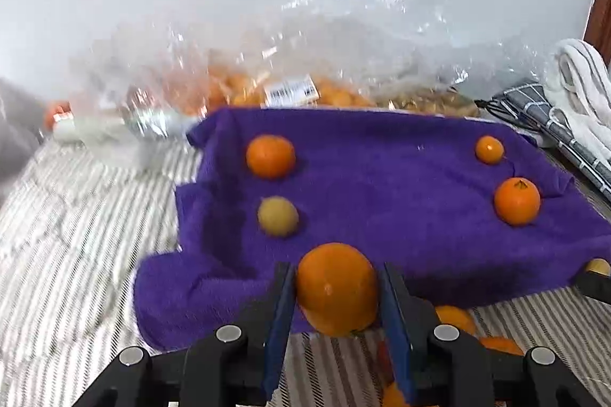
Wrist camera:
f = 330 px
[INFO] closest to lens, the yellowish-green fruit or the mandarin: yellowish-green fruit
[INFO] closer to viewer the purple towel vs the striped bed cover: striped bed cover
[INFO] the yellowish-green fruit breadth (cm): 2.7
